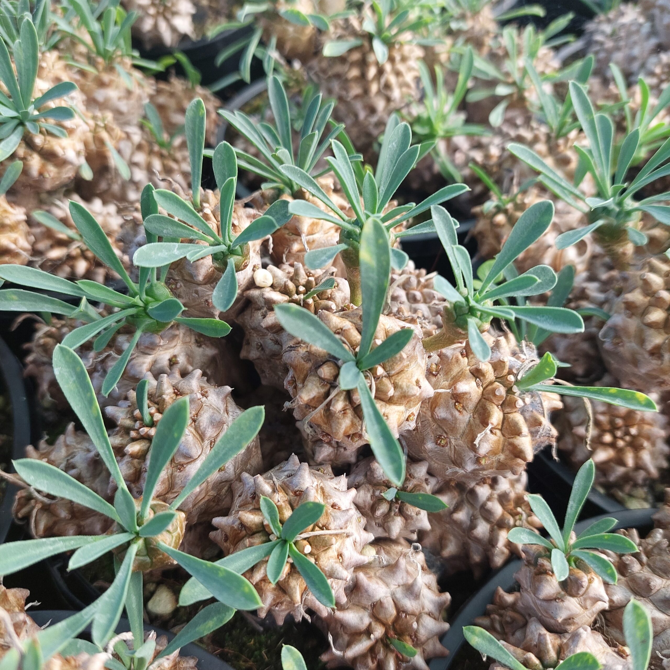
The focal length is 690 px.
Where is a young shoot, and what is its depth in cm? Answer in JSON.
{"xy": [365, 350], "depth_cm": 21.9}
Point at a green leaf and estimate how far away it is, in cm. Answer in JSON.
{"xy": [84, 405], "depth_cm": 22.4}
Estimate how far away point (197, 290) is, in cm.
27.9
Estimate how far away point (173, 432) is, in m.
0.21
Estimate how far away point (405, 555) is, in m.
0.27
